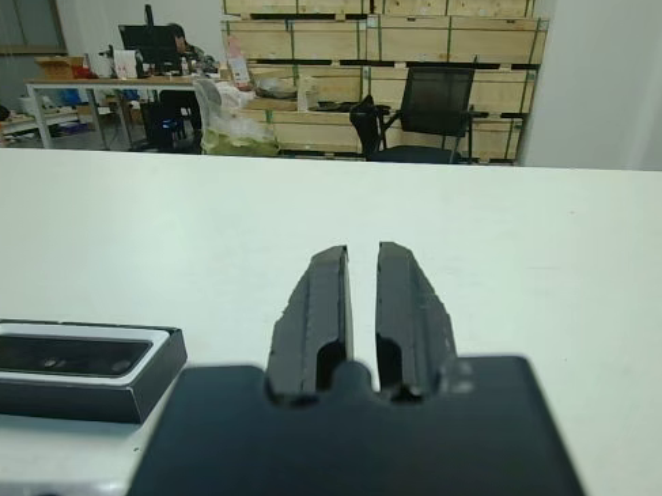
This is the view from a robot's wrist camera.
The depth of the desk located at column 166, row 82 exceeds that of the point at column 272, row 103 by 0.59 meters.
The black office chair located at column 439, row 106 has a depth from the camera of 2.37 meters.
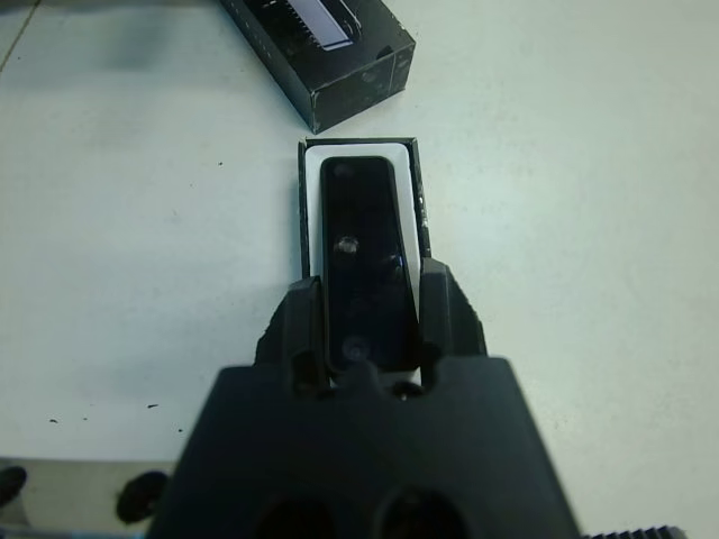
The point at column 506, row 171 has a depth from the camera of 0.16 meters.
